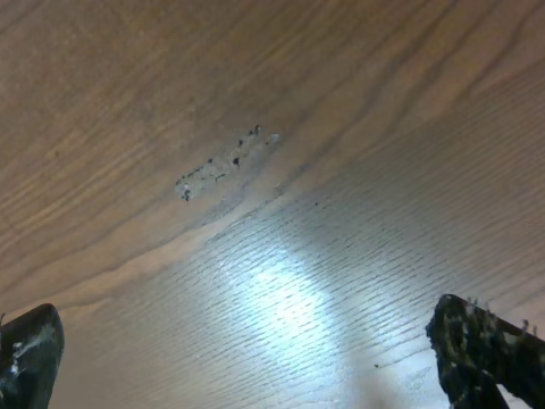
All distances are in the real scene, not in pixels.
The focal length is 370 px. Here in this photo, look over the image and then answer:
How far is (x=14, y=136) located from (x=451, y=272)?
0.328 meters

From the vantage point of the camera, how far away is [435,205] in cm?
26.4

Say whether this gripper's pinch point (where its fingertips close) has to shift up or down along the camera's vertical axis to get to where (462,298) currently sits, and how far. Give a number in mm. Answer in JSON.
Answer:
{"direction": "down", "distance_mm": 36}

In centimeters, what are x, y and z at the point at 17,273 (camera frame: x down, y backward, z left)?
(5.5, -27.5, 20.4)

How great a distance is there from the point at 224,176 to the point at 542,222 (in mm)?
221

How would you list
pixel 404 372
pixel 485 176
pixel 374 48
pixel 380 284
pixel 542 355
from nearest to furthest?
pixel 542 355, pixel 374 48, pixel 485 176, pixel 380 284, pixel 404 372

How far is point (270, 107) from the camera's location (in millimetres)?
239

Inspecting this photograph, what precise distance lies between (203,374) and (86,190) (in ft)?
0.595

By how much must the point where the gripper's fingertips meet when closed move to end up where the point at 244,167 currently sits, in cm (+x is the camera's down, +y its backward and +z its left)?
(-6.0, -15.7, 1.0)

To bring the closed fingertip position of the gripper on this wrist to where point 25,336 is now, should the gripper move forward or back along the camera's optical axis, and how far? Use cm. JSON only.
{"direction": "back", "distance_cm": 1.9}

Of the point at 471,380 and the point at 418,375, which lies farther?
the point at 418,375

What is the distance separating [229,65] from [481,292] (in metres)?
0.245

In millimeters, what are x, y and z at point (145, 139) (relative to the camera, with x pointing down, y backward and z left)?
(-44, -243, 86)

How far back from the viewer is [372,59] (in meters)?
0.232

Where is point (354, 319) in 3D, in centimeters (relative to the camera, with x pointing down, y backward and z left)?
(9.0, -29.4, -6.3)

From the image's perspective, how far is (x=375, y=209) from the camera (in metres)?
0.264

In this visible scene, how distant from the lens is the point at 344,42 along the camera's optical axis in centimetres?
22.8

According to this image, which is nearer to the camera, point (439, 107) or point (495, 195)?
point (439, 107)

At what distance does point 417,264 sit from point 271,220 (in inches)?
4.38

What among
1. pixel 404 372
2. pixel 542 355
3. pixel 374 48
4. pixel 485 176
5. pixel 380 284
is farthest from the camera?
pixel 404 372

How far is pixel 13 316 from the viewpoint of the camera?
28.8cm

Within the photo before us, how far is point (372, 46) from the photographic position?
229 mm

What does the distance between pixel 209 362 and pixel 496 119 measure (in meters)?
0.276

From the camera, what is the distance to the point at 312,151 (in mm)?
249

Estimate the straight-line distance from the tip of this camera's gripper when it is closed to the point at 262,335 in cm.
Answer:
21.5

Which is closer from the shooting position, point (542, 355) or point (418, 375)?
point (542, 355)

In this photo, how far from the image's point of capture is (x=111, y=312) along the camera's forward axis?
0.288 metres
